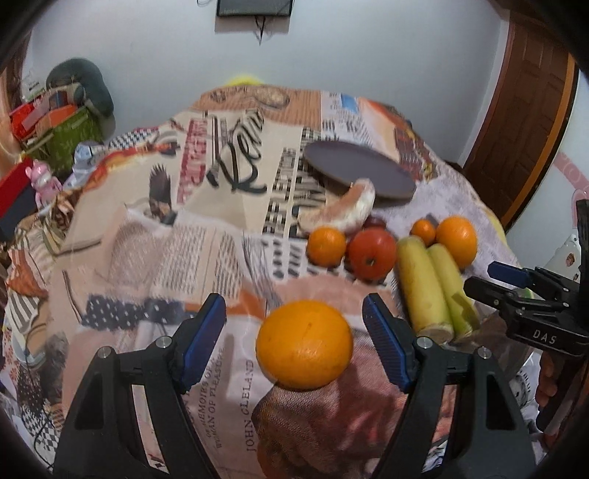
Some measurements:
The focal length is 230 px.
1. Depth estimate for the large round orange @ (304, 345), please. Reply in plain English.
11.6 cm from the camera.
2. What's the camera depth reading for the newspaper-print cloth @ (206, 254)? Reply in plain English.
Estimated at 19.7 cm.
3. From the camera's point of view, is the flat purple plate @ (359, 170) more than 60 cm away? Return a boolean.
false
4. distance camera the small orange mandarin @ (327, 246)
Reply in plain English.
The small orange mandarin @ (327, 246) sits about 20.4 cm away.
5. What's farther from the viewpoint: the pale peeled fruit segment @ (341, 210) or the red tomato @ (373, 253)? Reply in plain English.
My answer is the pale peeled fruit segment.
6. i need the depth for the surface at (330, 91)
Reply in plain English.
Depth: 122.2 cm.
